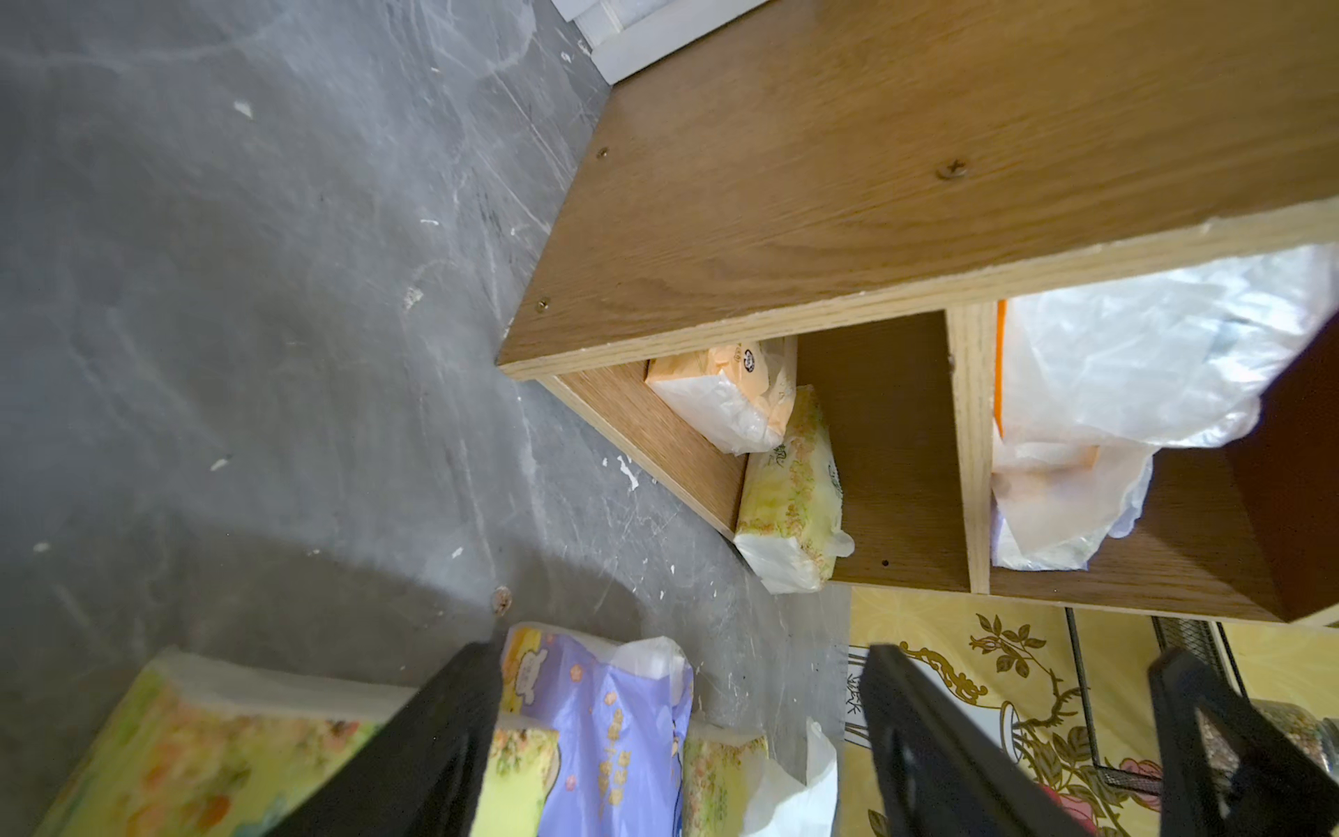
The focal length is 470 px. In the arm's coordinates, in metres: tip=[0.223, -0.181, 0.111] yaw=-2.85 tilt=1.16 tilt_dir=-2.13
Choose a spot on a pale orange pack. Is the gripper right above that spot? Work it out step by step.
Pale orange pack: at (731, 392)
Where the gripper would land: (380, 609)
Error right in the image ≈ 0.129 m
Error up in the image ≈ 0.082 m
Image right, in the arm's axes = (cos(yaw), sin(yaw)) = (cos(-2.85), sin(-2.85)) = (-0.958, -0.287)
Image up, in the arm's axes = (-sin(yaw), cos(yaw)) = (0.287, -0.958)
Move = error right × image right + error up × image up = 0.129 × (-0.958, -0.287) + 0.082 × (0.287, -0.958) = (-0.100, -0.116) m
Goal = tip + move = (0.223, -0.181) + (-0.100, -0.116) = (0.123, -0.297) m
Distance to move = √((-0.100)² + (-0.116)²) = 0.153 m
Lined up (within 0.02 m)? 0.153 ≥ 0.02, so no
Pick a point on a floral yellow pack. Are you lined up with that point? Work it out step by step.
Floral yellow pack: at (794, 493)
Where the gripper would land: (380, 609)
Error right in the image ≈ 0.229 m
Error up in the image ≈ 0.035 m
Image right, in the arm's axes = (cos(yaw), sin(yaw)) = (cos(-2.85), sin(-2.85)) = (-0.958, -0.287)
Image up, in the arm's axes = (-sin(yaw), cos(yaw)) = (0.287, -0.958)
Move = error right × image right + error up × image up = 0.229 × (-0.958, -0.287) + 0.035 × (0.287, -0.958) = (-0.209, -0.099) m
Goal = tip + move = (0.223, -0.181) + (-0.209, -0.099) = (0.014, -0.280) m
Distance to move = √((-0.209)² + (-0.099)²) = 0.231 m
Lined up (within 0.02 m)? 0.231 ≥ 0.02, so no
